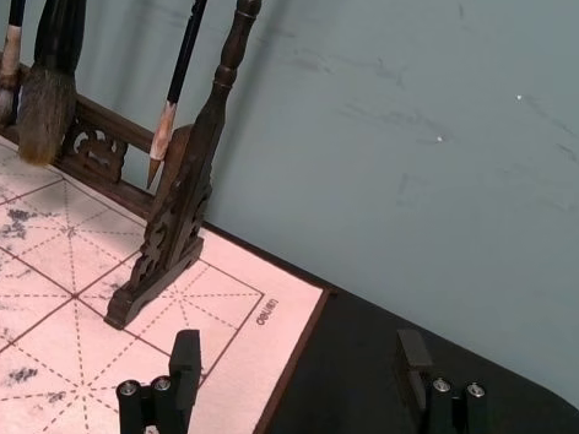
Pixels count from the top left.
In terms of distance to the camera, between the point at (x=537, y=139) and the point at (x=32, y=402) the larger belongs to the point at (x=537, y=139).
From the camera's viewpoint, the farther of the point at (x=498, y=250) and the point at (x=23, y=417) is the point at (x=498, y=250).
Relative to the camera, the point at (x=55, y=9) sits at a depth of 264 millimeters.
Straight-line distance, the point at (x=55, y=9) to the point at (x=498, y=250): 361 millimeters.
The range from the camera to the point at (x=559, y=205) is 371 millimeters.
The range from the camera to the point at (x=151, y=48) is 406 millimeters.
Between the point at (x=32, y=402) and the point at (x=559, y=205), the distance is 373 millimeters.
